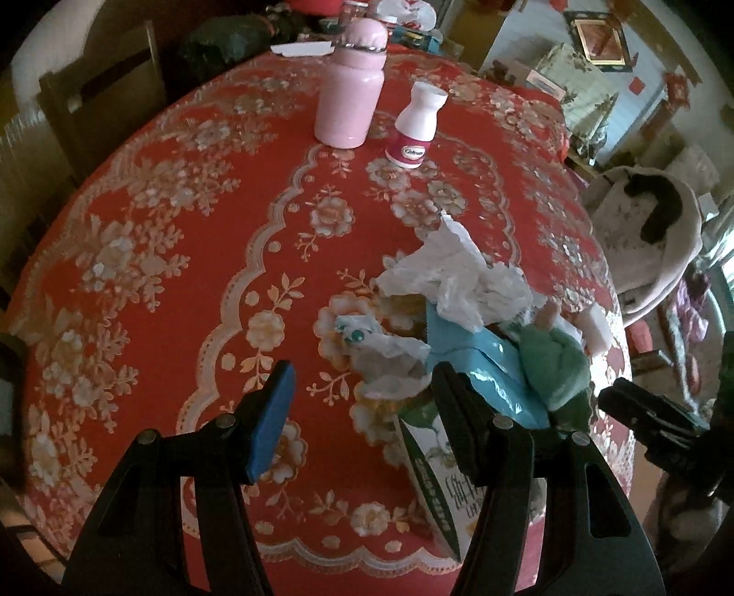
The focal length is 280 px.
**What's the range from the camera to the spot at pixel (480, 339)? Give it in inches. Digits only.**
7

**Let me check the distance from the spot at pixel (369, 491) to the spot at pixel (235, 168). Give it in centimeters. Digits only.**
33

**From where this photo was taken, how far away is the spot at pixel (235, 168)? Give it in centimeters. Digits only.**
26

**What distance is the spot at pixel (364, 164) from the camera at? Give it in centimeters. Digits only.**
31

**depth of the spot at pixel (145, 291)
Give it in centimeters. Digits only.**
18

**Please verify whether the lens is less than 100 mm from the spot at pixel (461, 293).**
No.

